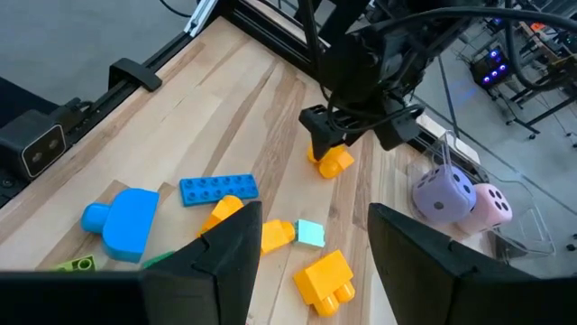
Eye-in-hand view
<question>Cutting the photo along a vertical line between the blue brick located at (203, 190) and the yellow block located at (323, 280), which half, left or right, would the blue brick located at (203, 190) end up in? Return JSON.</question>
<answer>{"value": "left"}</answer>
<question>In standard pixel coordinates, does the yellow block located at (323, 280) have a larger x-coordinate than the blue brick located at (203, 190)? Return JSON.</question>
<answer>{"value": "yes"}</answer>
